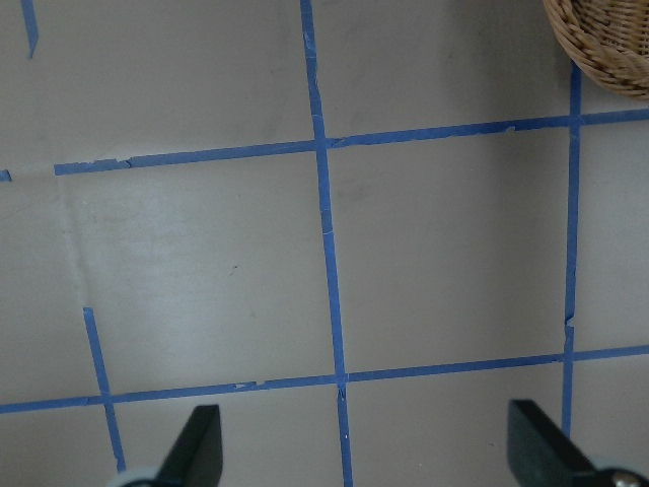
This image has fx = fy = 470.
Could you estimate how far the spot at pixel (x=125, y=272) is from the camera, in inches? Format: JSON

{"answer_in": 18.1}

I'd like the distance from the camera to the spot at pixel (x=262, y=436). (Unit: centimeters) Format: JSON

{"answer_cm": 50.3}

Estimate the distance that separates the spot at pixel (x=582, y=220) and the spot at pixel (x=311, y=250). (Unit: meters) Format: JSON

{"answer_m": 0.264}

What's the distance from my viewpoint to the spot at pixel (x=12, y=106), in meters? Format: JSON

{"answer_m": 0.424}

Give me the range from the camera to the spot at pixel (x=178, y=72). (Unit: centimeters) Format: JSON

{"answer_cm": 41.9}

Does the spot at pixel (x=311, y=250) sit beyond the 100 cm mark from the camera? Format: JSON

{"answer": false}

